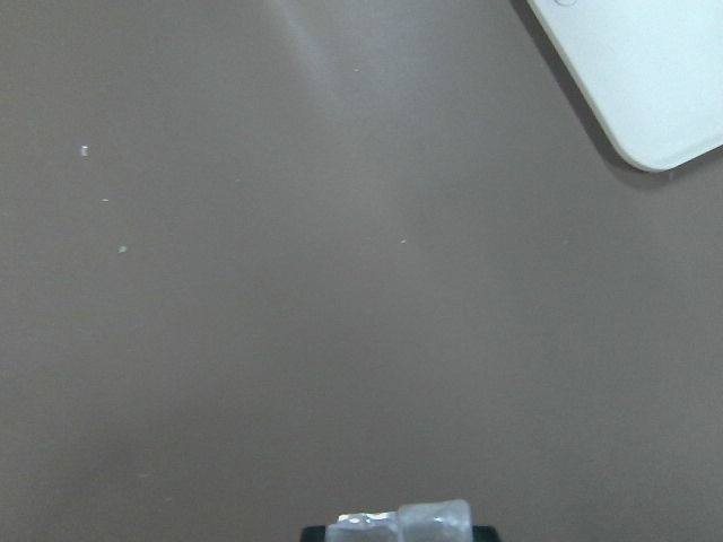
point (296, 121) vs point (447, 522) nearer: Point (447, 522).
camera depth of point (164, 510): 29 centimeters.
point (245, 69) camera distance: 36 centimeters.
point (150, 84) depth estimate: 35 centimeters.
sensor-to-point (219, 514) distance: 29 centimeters.
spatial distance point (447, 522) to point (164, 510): 19 centimeters.
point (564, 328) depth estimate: 36 centimeters.
